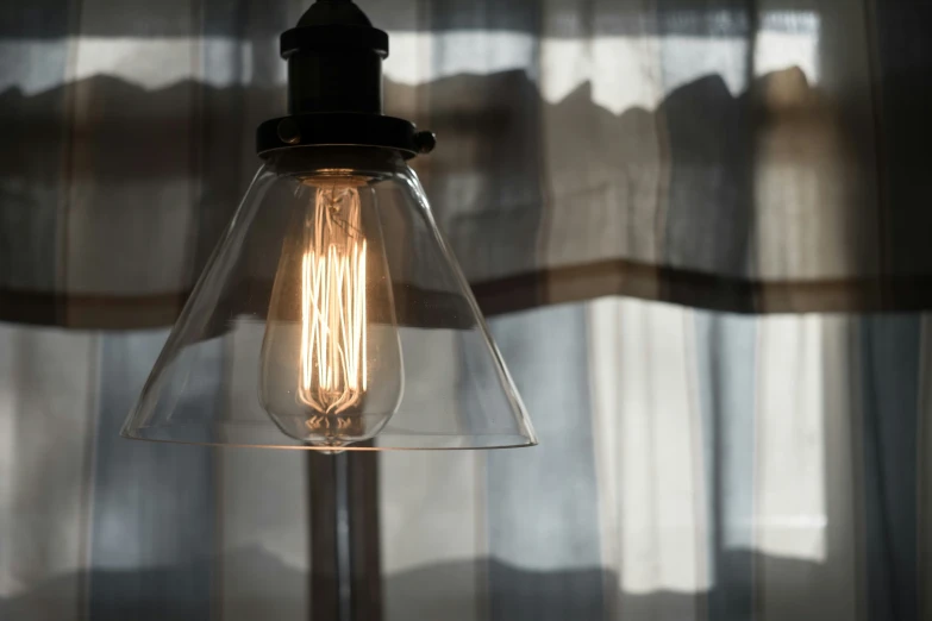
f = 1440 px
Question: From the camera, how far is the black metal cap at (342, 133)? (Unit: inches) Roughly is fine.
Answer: 26

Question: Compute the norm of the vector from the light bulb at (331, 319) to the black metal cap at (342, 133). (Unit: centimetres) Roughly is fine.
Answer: 8

